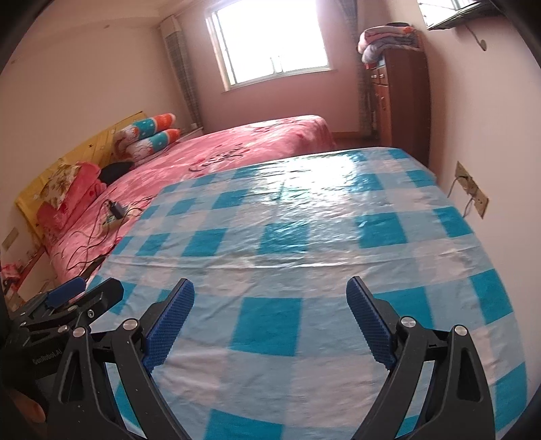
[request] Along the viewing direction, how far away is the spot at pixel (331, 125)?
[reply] Roughly 225.5 cm.
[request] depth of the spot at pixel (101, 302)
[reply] Roughly 9.5 cm.
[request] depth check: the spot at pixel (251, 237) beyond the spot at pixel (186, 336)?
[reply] Yes.
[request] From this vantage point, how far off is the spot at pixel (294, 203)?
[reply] Roughly 30.3 cm.
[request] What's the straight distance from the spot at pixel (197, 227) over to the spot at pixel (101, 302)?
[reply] Roughly 22.5 cm.
